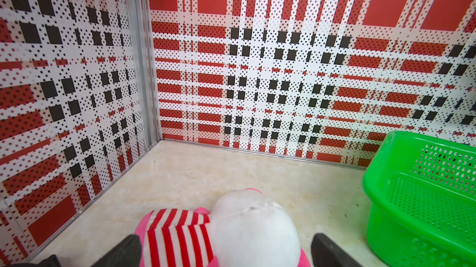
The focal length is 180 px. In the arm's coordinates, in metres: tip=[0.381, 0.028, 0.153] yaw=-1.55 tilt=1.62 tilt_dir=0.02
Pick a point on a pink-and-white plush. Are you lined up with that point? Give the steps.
Pink-and-white plush: at (238, 243)
Going straight down, the gripper lands: below the image
Error right in the image ≈ 0.020 m
Error up in the image ≈ 0.058 m
Image right, in the arm's axes = (cos(yaw), sin(yaw)) = (cos(-1.55), sin(-1.55)) = (0.021, -1.000)
Image up, in the arm's axes = (-sin(yaw), cos(yaw)) = (1.000, 0.021)
Move = error right · image right + error up · image up = 0.020 · (0.021, -1.000) + 0.058 · (1.000, 0.021) = (0.058, -0.019) m
New position = tip + move = (0.381, 0.028) + (0.058, -0.019) = (0.439, 0.009) m
Length of the move = √(0.058² + (-0.019)²) = 0.061 m
Lined up (within 0.02 m)? 0.061 ≥ 0.02, so no
